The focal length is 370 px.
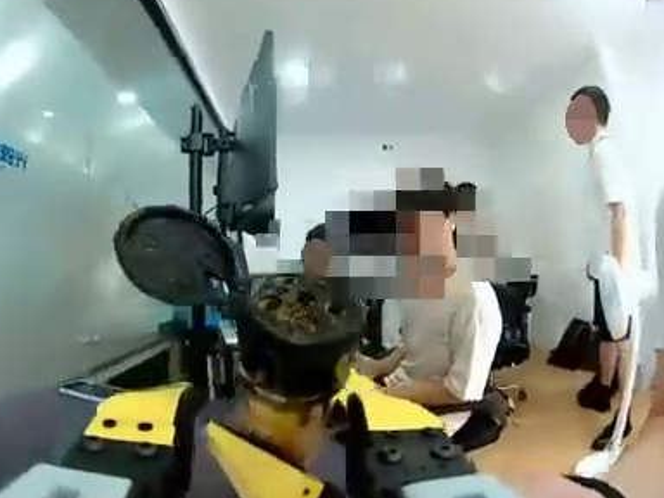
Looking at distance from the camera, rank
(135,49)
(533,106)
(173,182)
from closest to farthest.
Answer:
(135,49), (173,182), (533,106)

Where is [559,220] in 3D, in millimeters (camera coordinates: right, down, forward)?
(2150, -236, 2927)

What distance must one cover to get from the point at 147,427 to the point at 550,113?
3.480 m

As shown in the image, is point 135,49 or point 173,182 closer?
point 135,49

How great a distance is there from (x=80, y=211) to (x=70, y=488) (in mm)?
1054

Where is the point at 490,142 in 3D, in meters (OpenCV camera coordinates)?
(1.625, -1.022, 3.320)

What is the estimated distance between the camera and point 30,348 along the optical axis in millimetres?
598

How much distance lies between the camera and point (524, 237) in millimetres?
3209

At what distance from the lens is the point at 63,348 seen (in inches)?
29.07

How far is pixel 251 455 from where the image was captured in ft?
0.383

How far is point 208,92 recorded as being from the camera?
2281mm

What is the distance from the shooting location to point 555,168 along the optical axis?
9.509ft

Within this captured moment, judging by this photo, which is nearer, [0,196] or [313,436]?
[313,436]

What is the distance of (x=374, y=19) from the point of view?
169.3 centimetres

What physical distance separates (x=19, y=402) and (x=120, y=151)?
0.931 meters

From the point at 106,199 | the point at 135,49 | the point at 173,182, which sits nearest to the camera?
the point at 106,199

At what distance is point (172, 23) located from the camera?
143.9cm

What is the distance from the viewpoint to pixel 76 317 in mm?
822

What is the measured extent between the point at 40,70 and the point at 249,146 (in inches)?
22.91

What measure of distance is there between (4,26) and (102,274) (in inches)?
31.57

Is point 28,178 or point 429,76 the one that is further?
point 429,76

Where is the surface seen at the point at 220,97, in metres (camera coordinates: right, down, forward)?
(-0.766, -1.088, 2.369)

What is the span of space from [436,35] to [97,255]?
6.775 feet
